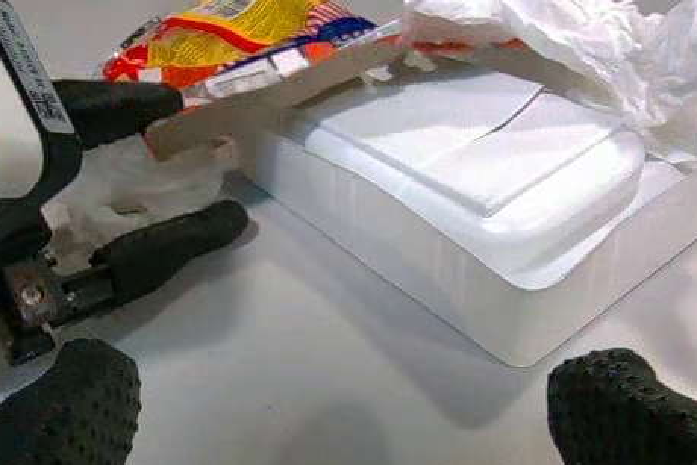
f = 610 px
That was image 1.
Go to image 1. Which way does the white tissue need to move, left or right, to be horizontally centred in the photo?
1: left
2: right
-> 1
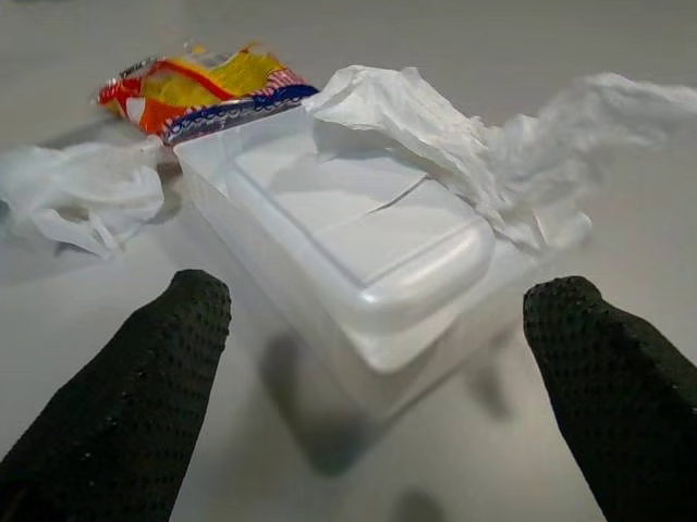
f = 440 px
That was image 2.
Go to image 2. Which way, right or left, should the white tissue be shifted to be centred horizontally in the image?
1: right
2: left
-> 1
